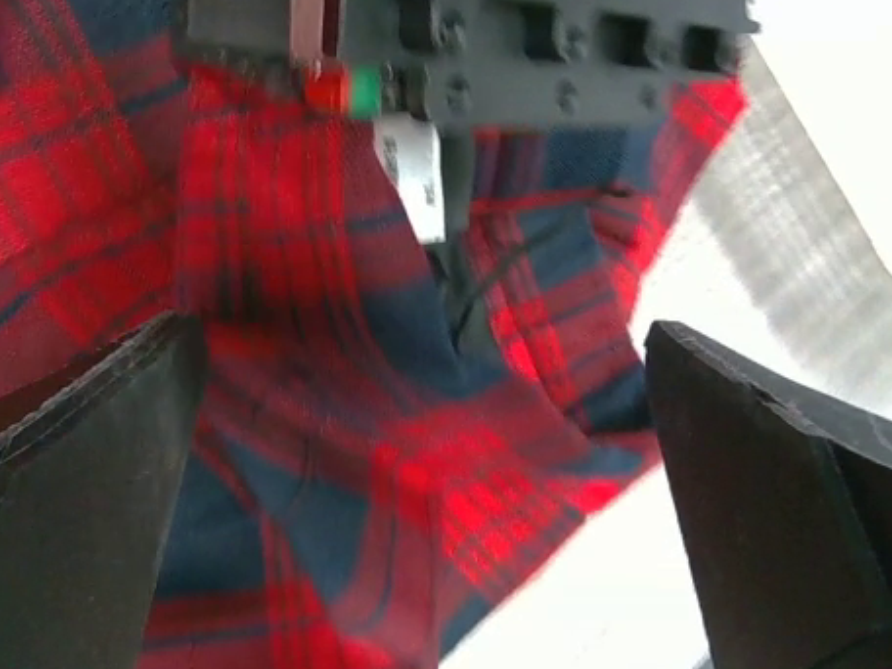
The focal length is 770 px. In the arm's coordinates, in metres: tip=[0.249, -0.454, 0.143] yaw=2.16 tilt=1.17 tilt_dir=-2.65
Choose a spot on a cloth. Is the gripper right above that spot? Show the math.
Cloth: pixel (384, 478)
Going straight down, the gripper lands at: (341, 399)
Gap right in the image ~ 0.004 m
Gap up in the image ~ -0.025 m
Image right, in the arm's axes = (cos(yaw), sin(yaw)) = (cos(2.16), sin(2.16)) = (-0.556, 0.831)
Image up, in the arm's axes = (-sin(yaw), cos(yaw)) = (-0.831, -0.556)
Move = gap right * image right + gap up * image up = 0.004 * (-0.556, 0.831) + (-0.025) * (-0.831, -0.556) = (0.019, 0.017) m
Target = tip + move = (0.249, -0.454) + (0.019, 0.017) = (0.268, -0.437) m
Length of the move = sqrt(0.019**2 + 0.017**2) = 0.025 m
Lined up (within 0.02 m)? 0.025 >= 0.02, so no
